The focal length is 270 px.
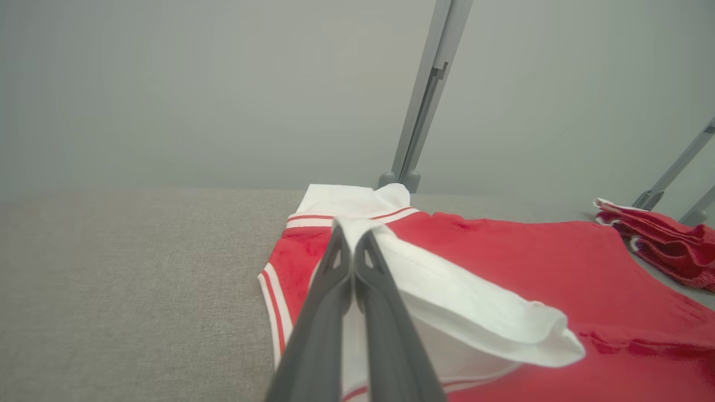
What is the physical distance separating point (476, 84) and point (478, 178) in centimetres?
26.0

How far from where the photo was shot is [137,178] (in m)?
0.55

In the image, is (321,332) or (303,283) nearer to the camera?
(321,332)

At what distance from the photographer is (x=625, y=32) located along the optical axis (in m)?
0.59

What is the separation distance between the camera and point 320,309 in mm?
70

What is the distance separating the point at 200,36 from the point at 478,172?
700 millimetres

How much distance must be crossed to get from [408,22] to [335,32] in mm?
140

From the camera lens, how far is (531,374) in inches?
6.91

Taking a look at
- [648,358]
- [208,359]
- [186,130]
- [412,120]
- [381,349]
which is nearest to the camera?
[381,349]

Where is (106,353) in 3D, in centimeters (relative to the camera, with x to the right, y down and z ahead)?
(-15.7, 8.7, 16.2)

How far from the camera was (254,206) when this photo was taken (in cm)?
30.9

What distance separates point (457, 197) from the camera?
0.41 meters

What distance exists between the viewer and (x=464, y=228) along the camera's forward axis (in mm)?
313

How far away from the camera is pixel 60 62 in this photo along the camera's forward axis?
40.9 centimetres

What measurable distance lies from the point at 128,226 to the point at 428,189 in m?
0.65

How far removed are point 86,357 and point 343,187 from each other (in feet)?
0.82

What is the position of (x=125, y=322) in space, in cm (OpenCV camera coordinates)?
(-15.9, 7.5, 17.9)

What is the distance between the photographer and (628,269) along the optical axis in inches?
11.75

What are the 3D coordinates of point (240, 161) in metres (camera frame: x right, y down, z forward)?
(-0.250, -0.113, 0.577)

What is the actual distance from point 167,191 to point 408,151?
20.18 inches

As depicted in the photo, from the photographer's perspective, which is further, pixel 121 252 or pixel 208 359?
pixel 121 252

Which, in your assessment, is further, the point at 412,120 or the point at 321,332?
the point at 412,120

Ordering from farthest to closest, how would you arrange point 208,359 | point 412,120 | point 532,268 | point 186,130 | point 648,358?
point 412,120, point 186,130, point 532,268, point 648,358, point 208,359
